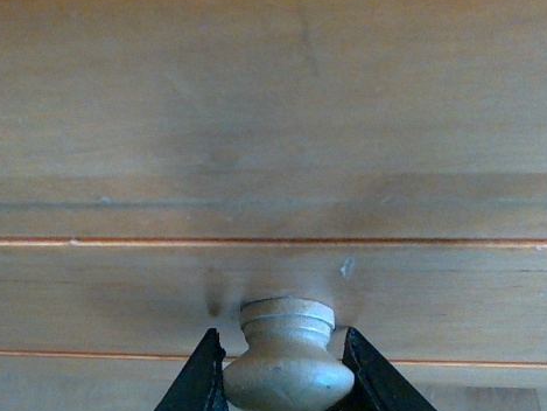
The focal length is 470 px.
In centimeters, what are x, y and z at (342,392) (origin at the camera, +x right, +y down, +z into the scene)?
(1.2, 3.2, 7.9)

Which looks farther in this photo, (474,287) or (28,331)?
(28,331)

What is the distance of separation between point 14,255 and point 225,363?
0.183ft

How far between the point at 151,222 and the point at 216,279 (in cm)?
2.0

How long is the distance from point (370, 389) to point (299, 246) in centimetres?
2.7

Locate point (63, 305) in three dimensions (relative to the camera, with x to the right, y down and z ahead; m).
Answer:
(-0.042, 0.020, 0.088)

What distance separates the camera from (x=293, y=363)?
0.254 feet

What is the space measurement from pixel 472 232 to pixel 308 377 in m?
0.035

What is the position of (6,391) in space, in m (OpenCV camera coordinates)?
(-0.242, 0.169, 0.391)

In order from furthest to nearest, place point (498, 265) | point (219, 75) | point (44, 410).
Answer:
point (44, 410) > point (498, 265) > point (219, 75)

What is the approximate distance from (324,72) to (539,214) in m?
0.036

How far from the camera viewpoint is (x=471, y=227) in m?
0.066

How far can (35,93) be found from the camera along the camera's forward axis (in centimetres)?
5.2

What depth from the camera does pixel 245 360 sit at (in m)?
0.080

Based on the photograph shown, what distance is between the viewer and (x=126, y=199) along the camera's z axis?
0.201 ft

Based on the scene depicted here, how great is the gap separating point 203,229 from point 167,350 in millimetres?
61

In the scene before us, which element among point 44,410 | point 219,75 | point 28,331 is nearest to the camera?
point 219,75

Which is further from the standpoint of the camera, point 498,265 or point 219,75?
point 498,265

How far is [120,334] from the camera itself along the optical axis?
0.105m

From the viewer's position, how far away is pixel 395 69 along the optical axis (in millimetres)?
50

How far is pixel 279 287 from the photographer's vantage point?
0.082m

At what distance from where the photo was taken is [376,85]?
5.2 cm

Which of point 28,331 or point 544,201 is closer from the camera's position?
point 544,201
